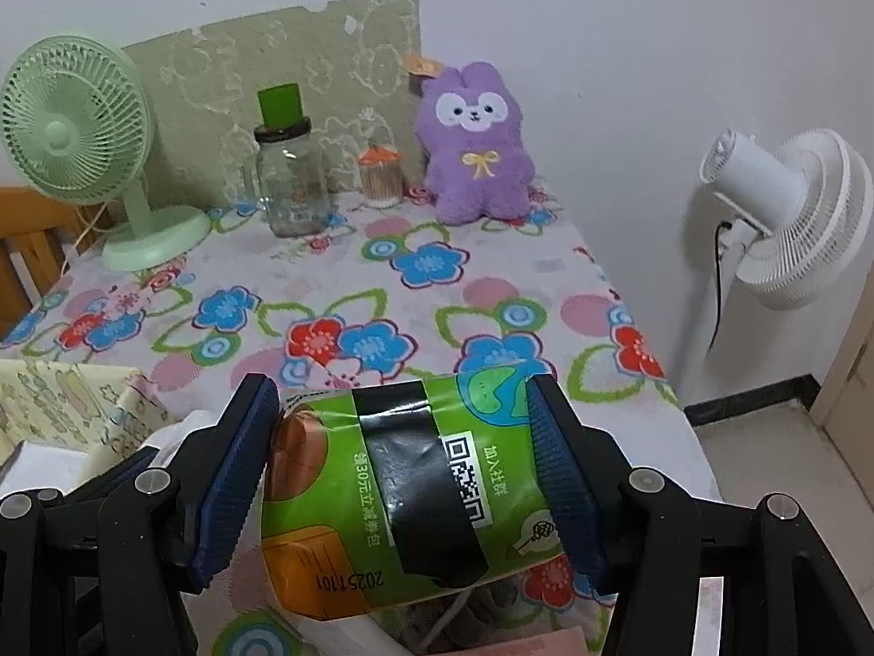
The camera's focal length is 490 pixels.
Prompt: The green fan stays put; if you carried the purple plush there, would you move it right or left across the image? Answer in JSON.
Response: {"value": "left"}

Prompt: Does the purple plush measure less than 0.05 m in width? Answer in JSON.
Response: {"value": false}

